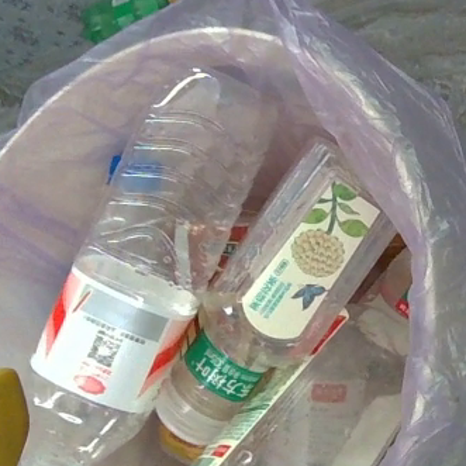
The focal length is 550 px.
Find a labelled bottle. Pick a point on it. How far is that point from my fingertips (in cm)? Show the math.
Where the fingertips would meet: at (296, 391), depth: about 9.3 cm
Labelled bottle: at (186, 169), depth: about 25.8 cm
Ahead = object depth - fingertip depth = 25.8 - 9.3 = 16.5 cm
Right of the fingertips: about -5.0 cm
Down from the fingertips: about -4.2 cm
Distance = sqrt(ahead^2 + right^2 + down^2) = sqrt(16.5^2 + (-5.0)^2 + (-4.2)^2) = 17.7 cm
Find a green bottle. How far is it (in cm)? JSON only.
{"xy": [140, 0], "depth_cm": 70.9}
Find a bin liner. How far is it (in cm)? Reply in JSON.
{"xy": [24, 221], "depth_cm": 31.7}
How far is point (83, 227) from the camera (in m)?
0.347
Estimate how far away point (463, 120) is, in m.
0.506
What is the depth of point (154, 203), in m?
0.252
